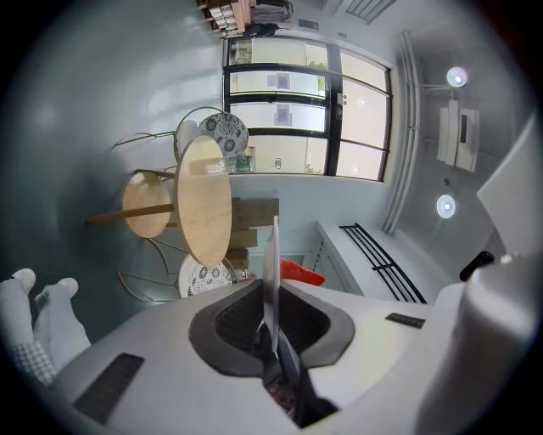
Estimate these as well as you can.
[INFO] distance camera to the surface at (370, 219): 3.17 m
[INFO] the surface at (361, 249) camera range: 2.43 m
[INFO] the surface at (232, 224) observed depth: 2.91 m
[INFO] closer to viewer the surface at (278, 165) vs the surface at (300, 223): the surface at (278, 165)
